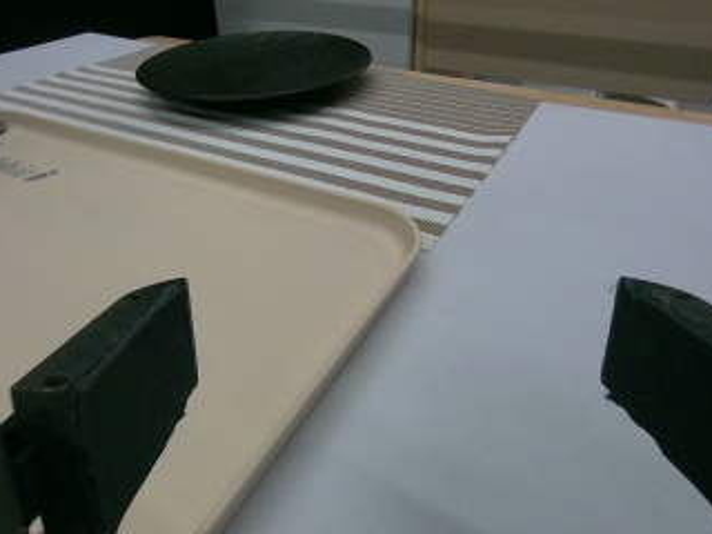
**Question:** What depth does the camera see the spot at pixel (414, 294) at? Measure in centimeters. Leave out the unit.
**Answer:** 21.6

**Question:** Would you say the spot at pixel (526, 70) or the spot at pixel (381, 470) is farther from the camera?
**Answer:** spot at pixel (526, 70)

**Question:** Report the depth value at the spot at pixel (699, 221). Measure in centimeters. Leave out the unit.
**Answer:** 25.8

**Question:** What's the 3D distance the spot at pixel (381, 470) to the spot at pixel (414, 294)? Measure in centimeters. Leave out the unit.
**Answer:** 8.5

